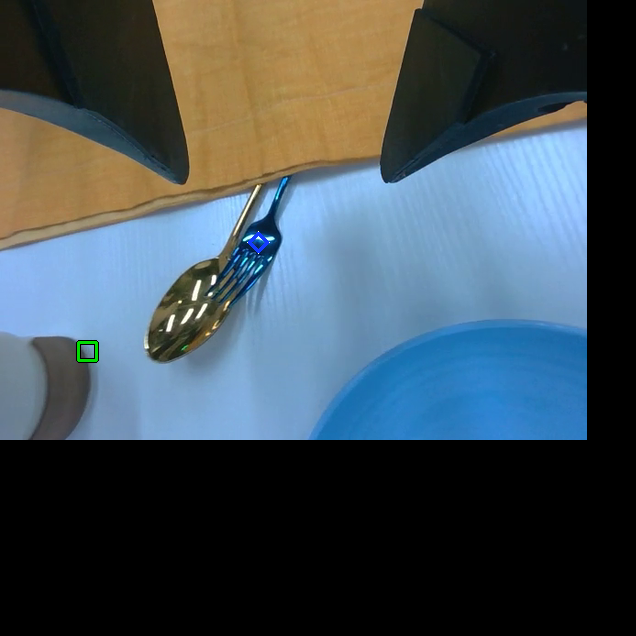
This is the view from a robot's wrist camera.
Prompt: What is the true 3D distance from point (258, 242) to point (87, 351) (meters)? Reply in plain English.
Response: The distance of point (258, 242) from point (87, 351) is about 0.135 m.

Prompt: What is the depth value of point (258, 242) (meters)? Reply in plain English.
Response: The scene depth at point (258, 242) is 0.215 m.

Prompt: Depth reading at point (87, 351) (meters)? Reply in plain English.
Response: The distance between the lens and point (87, 351) is 0.231 m.

